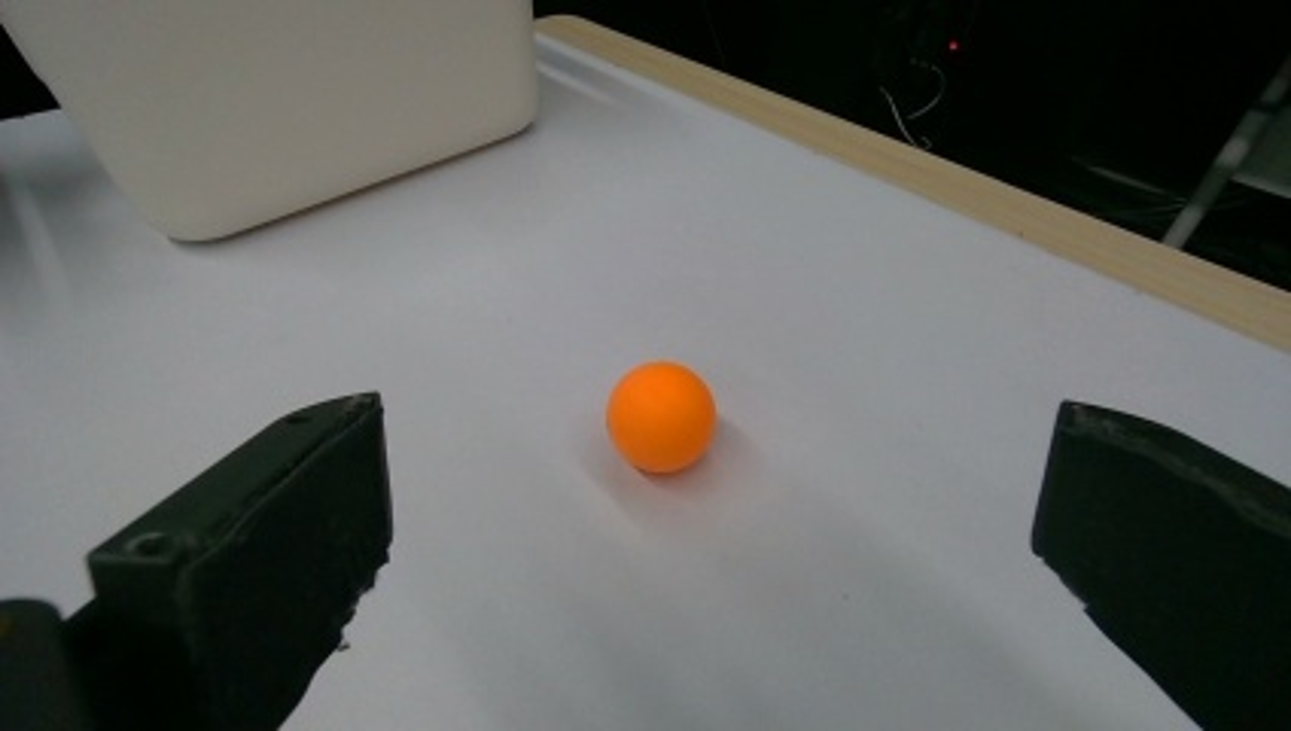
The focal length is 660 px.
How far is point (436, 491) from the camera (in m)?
0.241
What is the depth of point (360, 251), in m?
0.348
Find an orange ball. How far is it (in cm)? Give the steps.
Location: (662, 412)
Edge pixels: (607, 417), (717, 417)
Span in pixels = 717 - 607 = 110 px
Actual span ≈ 3.8 cm
Distance = focal length × actual span / span in pixels = 660 × 3.8 / 110 = 22.8 cm
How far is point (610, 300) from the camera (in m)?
0.318
